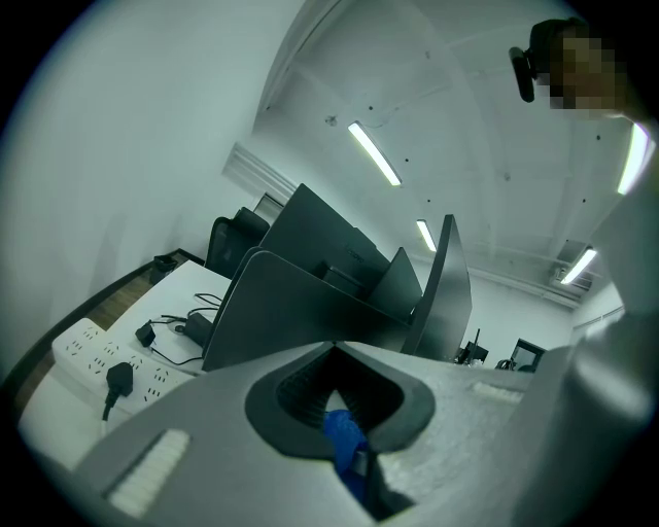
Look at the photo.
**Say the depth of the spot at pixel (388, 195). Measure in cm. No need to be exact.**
About 326 cm.

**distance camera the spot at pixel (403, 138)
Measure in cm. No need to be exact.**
About 191 cm.

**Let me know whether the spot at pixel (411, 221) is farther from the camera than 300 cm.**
Yep.

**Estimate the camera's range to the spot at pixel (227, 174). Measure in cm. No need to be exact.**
About 221 cm.

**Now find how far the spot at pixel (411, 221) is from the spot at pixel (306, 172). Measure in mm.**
About 2784 mm.

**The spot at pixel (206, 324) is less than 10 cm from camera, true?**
Nope.

